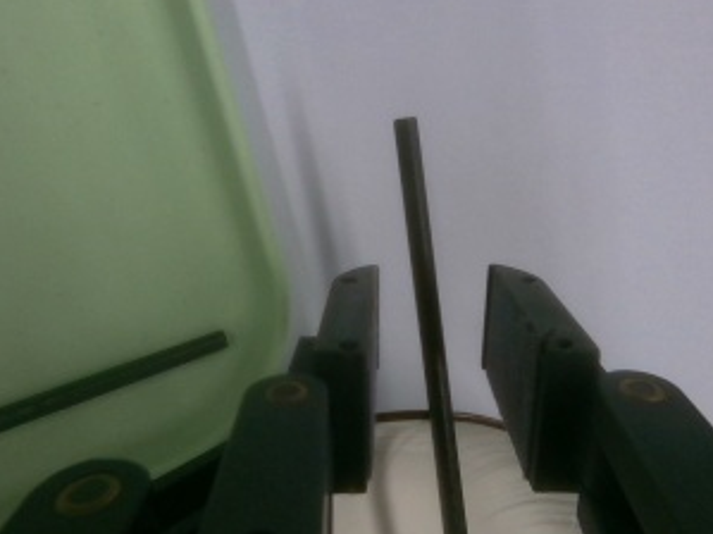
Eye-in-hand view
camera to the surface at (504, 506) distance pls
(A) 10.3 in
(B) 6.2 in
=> B
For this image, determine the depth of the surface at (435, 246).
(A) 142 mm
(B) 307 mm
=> A
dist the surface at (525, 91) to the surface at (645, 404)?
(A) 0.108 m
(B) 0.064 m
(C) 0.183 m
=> A
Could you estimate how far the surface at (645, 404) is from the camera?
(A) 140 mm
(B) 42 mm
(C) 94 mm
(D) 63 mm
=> D
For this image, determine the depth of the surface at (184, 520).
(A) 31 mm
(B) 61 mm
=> B
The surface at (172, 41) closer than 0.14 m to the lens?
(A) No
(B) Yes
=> B
